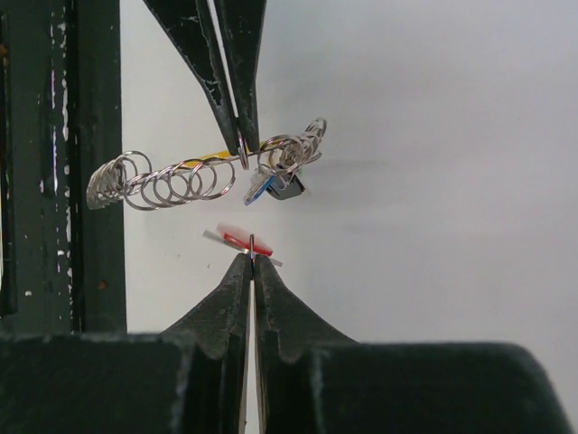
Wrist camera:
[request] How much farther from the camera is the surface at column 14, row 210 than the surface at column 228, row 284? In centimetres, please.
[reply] About 16.8 centimetres
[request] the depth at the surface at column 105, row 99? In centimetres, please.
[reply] About 30.7 centimetres
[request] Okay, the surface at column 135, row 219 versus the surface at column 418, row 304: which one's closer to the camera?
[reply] The surface at column 135, row 219
